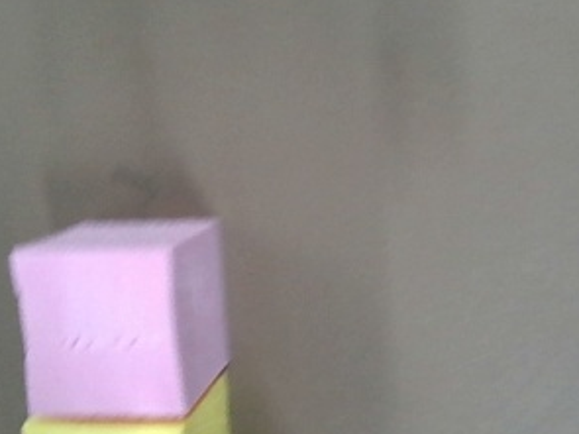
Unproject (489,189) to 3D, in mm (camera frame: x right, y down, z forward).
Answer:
(81, -11, 303)

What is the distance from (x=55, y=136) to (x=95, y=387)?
113 millimetres

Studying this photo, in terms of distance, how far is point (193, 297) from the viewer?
296 mm

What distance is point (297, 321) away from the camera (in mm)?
326

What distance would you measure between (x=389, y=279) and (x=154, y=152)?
11.2 centimetres

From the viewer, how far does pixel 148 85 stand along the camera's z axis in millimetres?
324

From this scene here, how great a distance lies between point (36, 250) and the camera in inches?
11.15

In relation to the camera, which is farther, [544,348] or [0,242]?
[0,242]

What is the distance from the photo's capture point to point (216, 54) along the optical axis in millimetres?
316

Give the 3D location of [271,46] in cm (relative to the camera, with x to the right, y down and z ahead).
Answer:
(-0.6, -6.8, 31.2)

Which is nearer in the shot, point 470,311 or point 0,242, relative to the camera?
point 470,311

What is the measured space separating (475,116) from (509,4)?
0.145ft

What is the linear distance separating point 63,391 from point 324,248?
0.115 metres

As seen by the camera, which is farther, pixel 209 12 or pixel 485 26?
pixel 209 12

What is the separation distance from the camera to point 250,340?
33.2cm

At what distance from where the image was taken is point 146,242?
0.286 metres

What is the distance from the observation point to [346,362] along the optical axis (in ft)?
1.064
